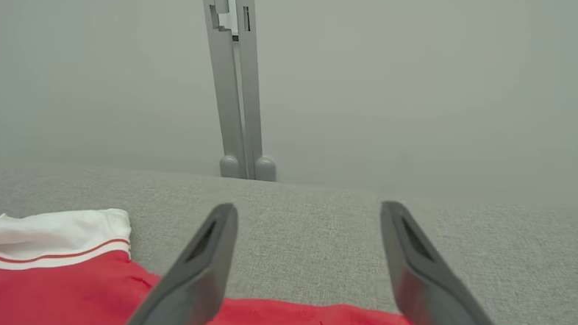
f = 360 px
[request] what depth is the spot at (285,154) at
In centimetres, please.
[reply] About 68.0 cm.
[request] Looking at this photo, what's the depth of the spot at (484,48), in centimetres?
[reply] About 53.4 cm.
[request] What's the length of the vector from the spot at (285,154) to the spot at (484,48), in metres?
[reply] About 0.362 m.
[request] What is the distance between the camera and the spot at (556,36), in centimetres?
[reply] About 50.9 cm.
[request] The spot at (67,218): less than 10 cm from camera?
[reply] No.
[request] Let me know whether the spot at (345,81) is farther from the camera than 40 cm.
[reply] Yes.
